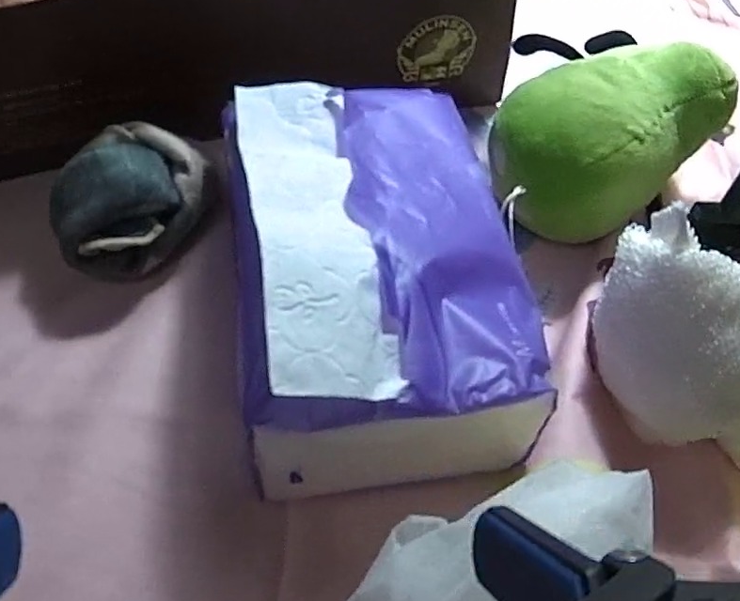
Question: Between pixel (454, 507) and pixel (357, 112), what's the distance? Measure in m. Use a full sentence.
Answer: Pixel (357, 112) lies at a distance from pixel (454, 507) of about 0.155 metres.

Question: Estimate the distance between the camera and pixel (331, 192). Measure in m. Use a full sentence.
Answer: The estimated depth of pixel (331, 192) from the camera is 0.240 metres.

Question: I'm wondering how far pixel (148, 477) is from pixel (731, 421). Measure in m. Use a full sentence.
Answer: The estimated distance from pixel (148, 477) to pixel (731, 421) is 0.223 metres.

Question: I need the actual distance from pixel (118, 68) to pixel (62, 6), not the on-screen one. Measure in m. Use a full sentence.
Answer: Measured in 3D, the distance from pixel (118, 68) to pixel (62, 6) is 0.045 metres.

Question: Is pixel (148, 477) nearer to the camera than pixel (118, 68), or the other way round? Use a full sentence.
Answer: Comparing how far pixel (118, 68) and pixel (148, 477) are from the camera, the nearer is pixel (148, 477).

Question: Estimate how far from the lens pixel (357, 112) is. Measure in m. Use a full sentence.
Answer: The camera's distance to pixel (357, 112) comes out to 0.272 metres.

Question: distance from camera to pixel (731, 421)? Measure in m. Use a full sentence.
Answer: Pixel (731, 421) sits 0.239 metres from the camera.

